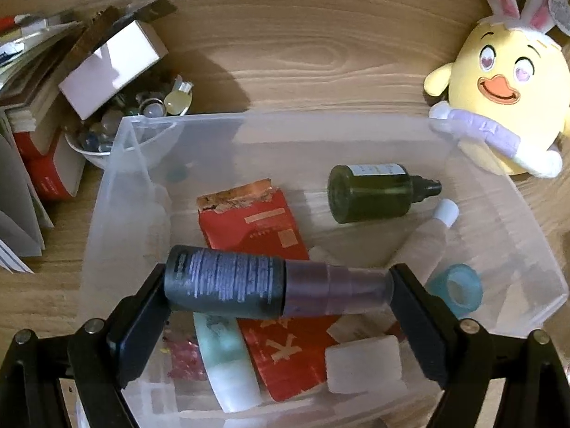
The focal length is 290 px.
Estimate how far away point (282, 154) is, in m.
0.188
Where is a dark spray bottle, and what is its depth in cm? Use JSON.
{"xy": [231, 282], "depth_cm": 9.3}
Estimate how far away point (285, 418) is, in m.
0.121
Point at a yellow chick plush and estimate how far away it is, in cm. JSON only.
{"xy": [513, 95], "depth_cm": 19.3}
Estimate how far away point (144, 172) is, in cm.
16.4
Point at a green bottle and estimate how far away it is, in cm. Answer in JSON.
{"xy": [374, 192], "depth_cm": 18.1}
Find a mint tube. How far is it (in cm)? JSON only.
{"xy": [226, 359], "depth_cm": 12.6}
